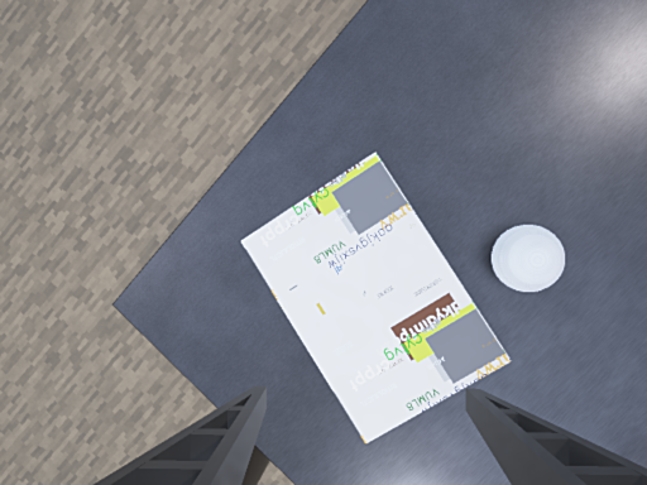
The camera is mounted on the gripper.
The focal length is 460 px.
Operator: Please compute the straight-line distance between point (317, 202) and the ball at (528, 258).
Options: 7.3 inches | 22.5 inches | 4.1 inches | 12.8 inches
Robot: 7.3 inches
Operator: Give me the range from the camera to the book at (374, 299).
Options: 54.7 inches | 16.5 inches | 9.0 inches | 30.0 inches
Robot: 16.5 inches
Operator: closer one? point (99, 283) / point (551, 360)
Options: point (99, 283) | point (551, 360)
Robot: point (551, 360)
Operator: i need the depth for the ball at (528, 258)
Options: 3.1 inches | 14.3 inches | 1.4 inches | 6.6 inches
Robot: 14.3 inches
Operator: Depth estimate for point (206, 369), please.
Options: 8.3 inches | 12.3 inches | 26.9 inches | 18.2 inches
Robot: 18.2 inches
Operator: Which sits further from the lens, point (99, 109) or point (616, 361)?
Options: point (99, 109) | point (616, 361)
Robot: point (99, 109)
